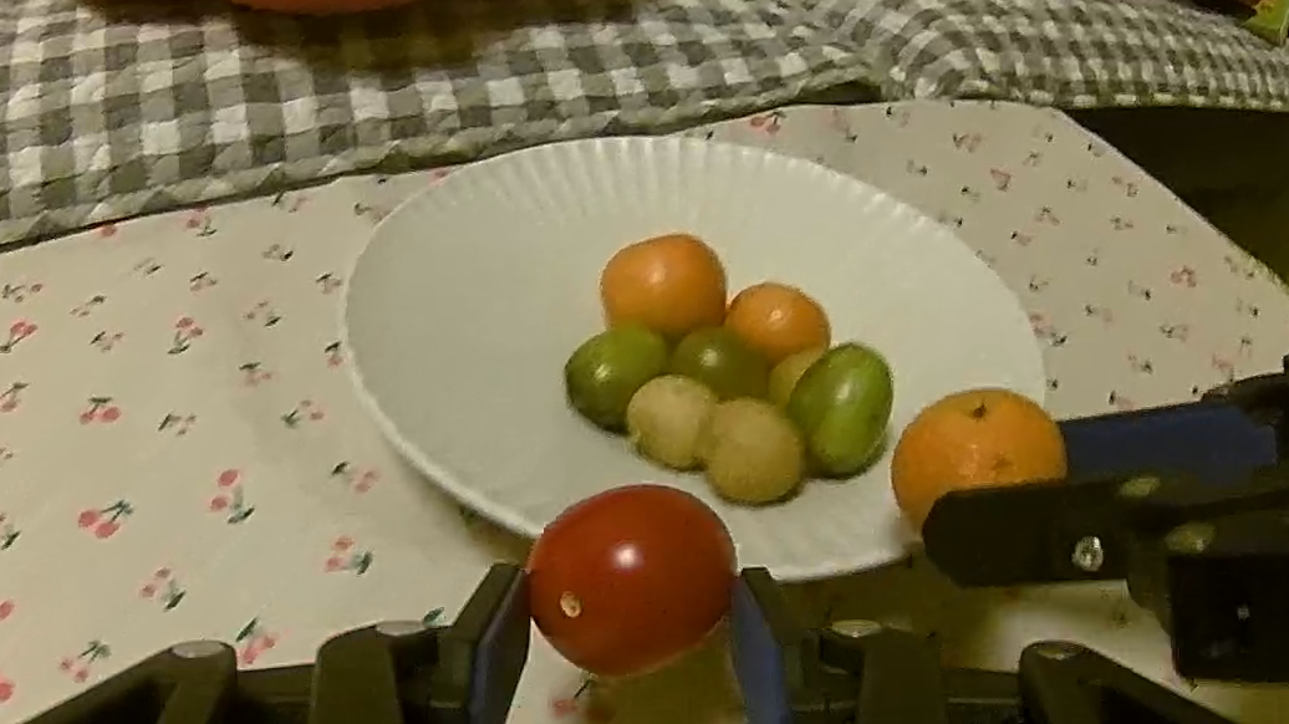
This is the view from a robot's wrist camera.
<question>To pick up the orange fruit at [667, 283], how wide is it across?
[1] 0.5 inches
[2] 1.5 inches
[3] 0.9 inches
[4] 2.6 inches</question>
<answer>2</answer>
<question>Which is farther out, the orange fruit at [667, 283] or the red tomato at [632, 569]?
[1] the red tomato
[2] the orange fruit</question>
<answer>2</answer>
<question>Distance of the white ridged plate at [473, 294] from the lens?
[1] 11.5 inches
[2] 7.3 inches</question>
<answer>1</answer>
